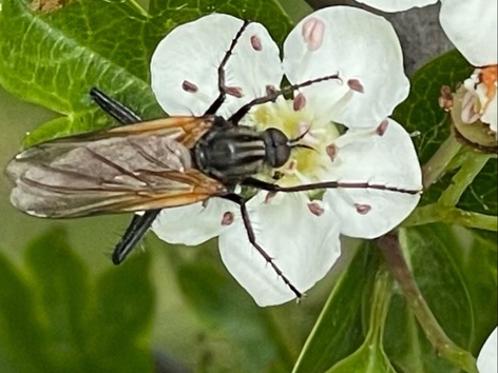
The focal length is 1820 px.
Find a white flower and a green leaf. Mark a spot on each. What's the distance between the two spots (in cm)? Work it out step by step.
White flower: pixel (305, 120), depth ~ 8.6 cm
Green leaf: pixel (104, 36), depth ~ 8.4 cm
Gap across the image ~ 1.0 cm
Depth gap = 8.6 - 8.4 = 0.2 cm
Distance = sqrt(gap across the image**2 + depth gap**2) = sqrt(1.0**2 + 0.2**2) = 1.0 cm
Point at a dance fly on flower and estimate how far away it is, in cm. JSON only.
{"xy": [165, 167], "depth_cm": 8.7}
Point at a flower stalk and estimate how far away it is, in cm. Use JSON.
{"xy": [422, 307], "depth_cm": 8.4}
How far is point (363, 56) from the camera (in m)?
0.081
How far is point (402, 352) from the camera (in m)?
0.095
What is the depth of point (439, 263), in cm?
9.3
